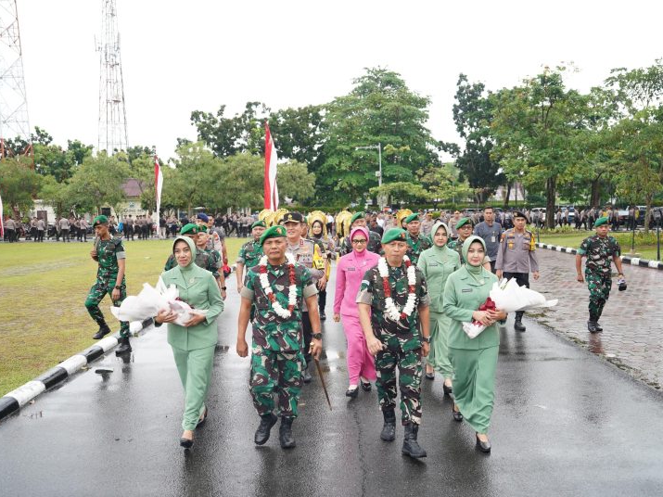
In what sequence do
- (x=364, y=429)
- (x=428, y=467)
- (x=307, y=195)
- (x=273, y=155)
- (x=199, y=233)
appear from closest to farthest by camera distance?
(x=428, y=467) < (x=364, y=429) < (x=199, y=233) < (x=273, y=155) < (x=307, y=195)

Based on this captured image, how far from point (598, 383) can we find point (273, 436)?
12.4 feet

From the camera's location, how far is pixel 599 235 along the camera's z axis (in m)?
9.70

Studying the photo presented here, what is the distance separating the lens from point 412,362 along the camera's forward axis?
5.13m

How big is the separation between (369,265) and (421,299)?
1.70 metres

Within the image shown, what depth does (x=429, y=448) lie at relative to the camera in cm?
532

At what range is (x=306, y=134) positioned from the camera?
203ft

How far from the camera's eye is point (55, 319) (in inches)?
459

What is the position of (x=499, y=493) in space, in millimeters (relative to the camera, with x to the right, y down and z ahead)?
(1148, 1678, 4432)

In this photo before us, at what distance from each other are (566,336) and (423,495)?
621 cm

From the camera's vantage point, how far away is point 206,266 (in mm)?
7871

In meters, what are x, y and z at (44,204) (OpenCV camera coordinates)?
(-24.93, -3.82, 55.97)

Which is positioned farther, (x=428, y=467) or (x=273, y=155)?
(x=273, y=155)

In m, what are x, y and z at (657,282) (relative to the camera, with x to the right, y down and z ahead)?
(8.02, 0.83, 15.93)

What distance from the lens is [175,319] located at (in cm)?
545

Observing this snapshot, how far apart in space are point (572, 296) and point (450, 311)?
9482 millimetres

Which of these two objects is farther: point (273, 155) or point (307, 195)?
point (307, 195)

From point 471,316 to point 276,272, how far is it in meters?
1.65

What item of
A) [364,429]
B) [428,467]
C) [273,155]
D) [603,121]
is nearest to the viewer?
[428,467]

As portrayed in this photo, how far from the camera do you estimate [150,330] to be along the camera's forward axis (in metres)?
11.3

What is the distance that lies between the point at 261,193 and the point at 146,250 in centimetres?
2057

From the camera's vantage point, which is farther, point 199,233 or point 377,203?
point 377,203

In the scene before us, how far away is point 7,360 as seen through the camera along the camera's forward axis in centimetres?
853
